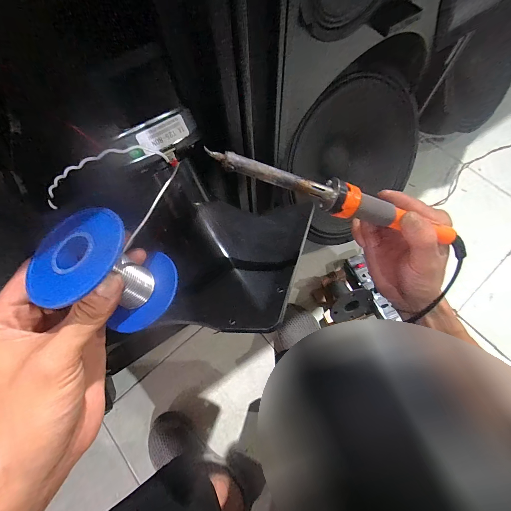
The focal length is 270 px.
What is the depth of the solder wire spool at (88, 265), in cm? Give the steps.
Opposite edges: (37, 248), (177, 292)
Physical size across the line of sight: about 9.7 cm
Size in the image = sqrt((177 - 37)^2 + (292 - 248)^2) = 147 px
Depth = focal length * physical size / size in the image = 270 * 9.7 / 147 = 17.8 cm
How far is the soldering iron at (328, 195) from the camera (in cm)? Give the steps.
Opposite edges: (209, 155), (456, 238)
Physical size across the line of sight: about 19.7 cm
Size in the image = sqrt((456 - 209)^2 + (238 - 155)^2) = 261 px
Depth = focal length * physical size / size in the image = 270 * 19.7 / 261 = 20.4 cm
